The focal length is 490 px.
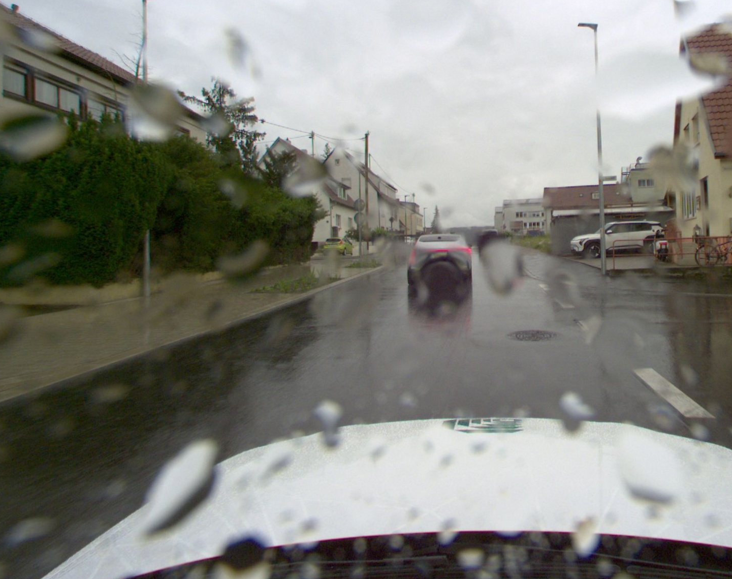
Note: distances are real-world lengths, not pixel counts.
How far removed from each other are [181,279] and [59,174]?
4.69 m

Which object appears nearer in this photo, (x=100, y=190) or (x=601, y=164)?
(x=100, y=190)

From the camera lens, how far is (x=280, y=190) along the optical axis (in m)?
24.0

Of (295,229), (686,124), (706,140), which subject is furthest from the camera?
(295,229)

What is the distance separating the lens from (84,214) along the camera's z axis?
12.5m

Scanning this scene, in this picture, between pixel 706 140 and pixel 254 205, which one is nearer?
pixel 706 140

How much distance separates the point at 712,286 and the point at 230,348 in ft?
49.5

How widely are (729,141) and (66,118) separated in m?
18.6

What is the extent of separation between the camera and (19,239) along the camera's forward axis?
41.2 ft

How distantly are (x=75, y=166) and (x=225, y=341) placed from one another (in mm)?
7101

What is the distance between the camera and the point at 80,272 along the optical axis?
12875mm

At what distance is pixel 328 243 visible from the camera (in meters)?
39.2

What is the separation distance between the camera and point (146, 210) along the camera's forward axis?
1350 cm

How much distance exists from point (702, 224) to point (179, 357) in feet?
58.7

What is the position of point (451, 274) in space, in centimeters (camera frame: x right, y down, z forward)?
(259, -42, 1423)

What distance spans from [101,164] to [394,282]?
7477 millimetres

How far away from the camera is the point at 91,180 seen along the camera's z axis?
1262 cm

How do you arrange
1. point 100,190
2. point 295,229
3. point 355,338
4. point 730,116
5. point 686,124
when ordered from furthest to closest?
point 295,229 → point 686,124 → point 730,116 → point 100,190 → point 355,338

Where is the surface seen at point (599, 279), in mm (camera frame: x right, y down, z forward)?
(6671, -233, 13038)

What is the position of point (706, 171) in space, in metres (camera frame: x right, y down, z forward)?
(12.01, -4.03, 14.95)

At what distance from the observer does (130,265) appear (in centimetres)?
1431

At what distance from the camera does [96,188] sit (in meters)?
12.6

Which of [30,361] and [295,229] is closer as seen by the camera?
[30,361]
